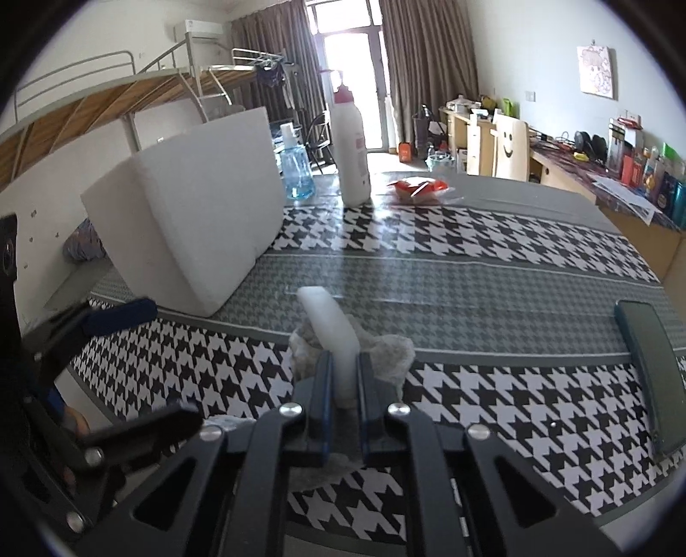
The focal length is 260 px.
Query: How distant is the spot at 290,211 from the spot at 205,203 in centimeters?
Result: approx. 19.0 centimetres
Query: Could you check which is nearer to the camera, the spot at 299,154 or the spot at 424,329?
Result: the spot at 424,329
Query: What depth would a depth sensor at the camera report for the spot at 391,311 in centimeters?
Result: approx. 20.1 centimetres
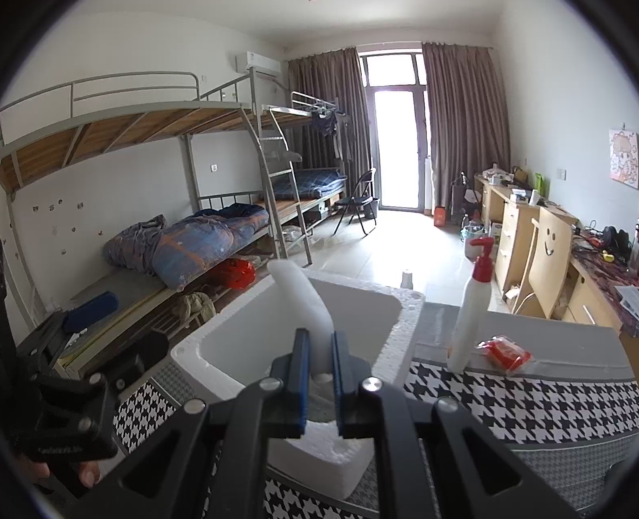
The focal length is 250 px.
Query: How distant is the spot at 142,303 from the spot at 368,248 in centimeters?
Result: approx. 212.6 centimetres
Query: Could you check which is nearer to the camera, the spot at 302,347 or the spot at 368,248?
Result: the spot at 302,347
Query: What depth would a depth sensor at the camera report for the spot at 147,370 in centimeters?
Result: approx. 9.3 centimetres
